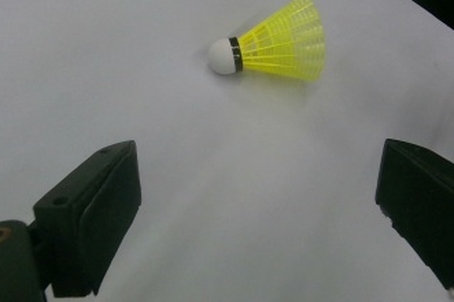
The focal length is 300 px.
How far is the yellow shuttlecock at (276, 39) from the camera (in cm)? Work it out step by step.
True span ≈ 7.3 cm
Edge pixels: (222, 39), (324, 39)
Span in the image = 324 - 222 = 102 px
Depth = focal length · true span / span in the image = 300 · 7.3 / 102 = 21.5 cm
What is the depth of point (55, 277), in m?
0.07
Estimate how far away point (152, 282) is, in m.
0.16
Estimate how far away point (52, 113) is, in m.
0.19
